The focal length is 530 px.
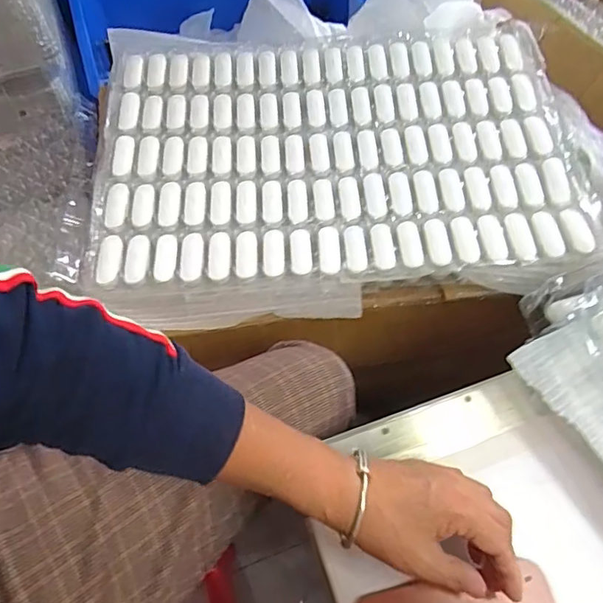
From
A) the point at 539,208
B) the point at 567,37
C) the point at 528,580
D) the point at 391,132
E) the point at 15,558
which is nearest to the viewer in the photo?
the point at 15,558

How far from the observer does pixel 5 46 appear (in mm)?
709

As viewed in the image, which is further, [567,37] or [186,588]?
[567,37]

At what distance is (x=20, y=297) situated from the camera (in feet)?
0.872

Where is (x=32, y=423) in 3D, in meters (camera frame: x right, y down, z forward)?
(-0.137, 0.062, 0.270)

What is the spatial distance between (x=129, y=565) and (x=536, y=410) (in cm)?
34.5

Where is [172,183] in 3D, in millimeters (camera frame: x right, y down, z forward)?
(-158, -143, 635)

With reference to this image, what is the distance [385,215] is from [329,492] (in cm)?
36.5

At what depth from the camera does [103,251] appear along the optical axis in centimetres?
59.6

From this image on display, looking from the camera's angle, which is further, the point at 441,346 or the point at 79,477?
the point at 441,346

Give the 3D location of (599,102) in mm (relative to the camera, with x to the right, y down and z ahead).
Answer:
(465, -311, 814)

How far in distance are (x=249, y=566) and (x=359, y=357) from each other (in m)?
0.420

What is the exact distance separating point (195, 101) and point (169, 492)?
50.8cm

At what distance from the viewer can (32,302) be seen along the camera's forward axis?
0.885ft

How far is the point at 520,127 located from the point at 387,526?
1.794 ft

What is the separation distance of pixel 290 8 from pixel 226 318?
1.772ft

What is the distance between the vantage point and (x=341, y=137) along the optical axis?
67.9cm

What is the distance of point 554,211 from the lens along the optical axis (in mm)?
610

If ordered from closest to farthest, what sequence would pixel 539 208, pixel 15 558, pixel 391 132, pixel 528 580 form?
1. pixel 15 558
2. pixel 528 580
3. pixel 539 208
4. pixel 391 132

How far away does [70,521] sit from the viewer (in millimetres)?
378

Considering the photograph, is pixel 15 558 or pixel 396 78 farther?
pixel 396 78

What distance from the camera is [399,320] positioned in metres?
0.633

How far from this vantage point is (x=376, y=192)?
0.635 meters
